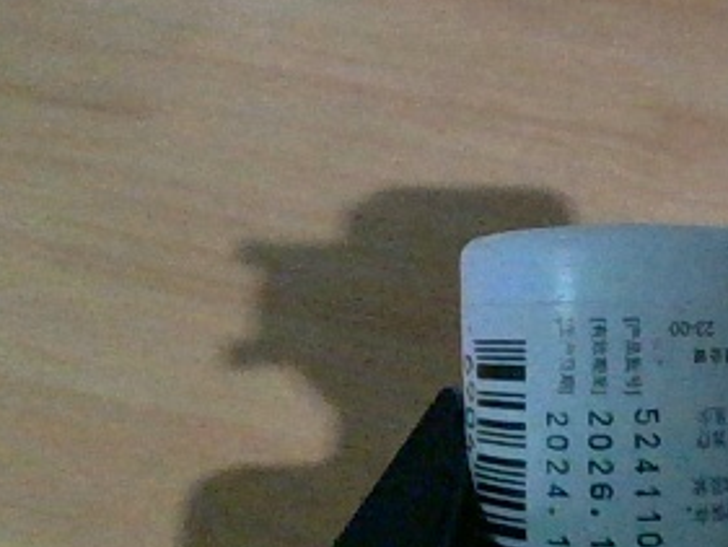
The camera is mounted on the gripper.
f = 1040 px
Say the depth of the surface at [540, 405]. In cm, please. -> It's 8.2 centimetres away.
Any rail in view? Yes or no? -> No
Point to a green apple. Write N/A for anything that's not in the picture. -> N/A
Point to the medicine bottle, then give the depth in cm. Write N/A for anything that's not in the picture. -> [625, 462], 7.9 centimetres
